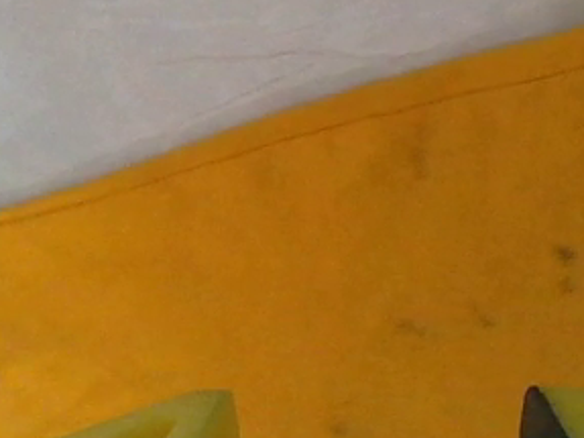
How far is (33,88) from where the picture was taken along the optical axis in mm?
196

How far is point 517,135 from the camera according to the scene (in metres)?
0.152

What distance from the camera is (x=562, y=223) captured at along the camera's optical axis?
0.153 m

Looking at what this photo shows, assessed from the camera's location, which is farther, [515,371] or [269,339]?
[269,339]

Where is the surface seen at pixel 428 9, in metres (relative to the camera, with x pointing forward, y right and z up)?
(0.152, 0.027, 0.041)

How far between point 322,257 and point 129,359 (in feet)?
0.199

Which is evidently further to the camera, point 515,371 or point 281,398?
point 281,398

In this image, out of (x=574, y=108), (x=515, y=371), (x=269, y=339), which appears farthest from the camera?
(x=269, y=339)

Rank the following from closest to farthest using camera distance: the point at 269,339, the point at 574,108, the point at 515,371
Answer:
the point at 574,108 < the point at 515,371 < the point at 269,339

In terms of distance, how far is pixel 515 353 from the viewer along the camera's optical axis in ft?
0.543

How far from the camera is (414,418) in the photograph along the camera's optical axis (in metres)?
0.179

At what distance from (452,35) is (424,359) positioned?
6.9cm

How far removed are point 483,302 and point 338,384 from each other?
0.130 ft

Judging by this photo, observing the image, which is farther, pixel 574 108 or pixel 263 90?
pixel 263 90

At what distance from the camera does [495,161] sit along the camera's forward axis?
155 millimetres

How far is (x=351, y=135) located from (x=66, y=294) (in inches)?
3.43

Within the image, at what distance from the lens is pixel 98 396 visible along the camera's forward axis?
21.3cm

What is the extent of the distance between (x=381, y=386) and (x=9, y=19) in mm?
122

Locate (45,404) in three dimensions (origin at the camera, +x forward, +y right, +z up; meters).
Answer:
(0.221, -0.063, -0.047)

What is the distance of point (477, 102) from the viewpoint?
0.153 meters

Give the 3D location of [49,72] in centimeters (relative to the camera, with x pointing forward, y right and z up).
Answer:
(19.3, -5.7, 3.5)

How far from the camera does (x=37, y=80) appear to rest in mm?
195

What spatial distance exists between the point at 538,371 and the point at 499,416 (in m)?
0.014
